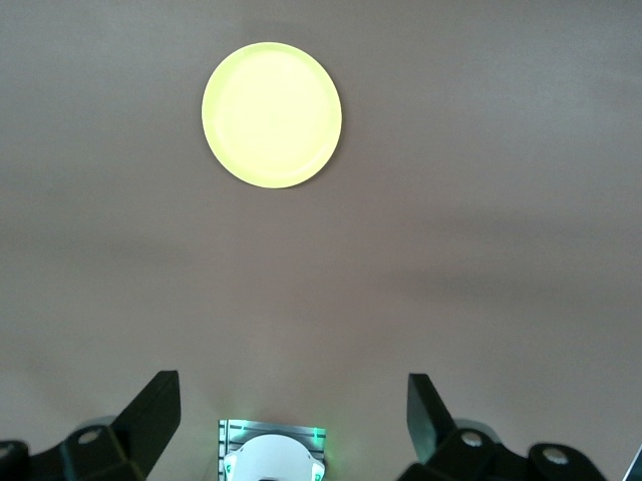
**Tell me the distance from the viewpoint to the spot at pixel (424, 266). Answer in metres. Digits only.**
0.589

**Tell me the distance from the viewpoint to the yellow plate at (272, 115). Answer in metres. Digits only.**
0.523

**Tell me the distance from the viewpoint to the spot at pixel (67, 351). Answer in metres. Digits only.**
0.652

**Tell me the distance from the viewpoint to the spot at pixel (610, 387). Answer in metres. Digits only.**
0.650

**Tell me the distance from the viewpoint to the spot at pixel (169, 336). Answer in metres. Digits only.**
0.639

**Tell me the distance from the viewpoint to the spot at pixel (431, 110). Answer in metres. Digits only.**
0.518

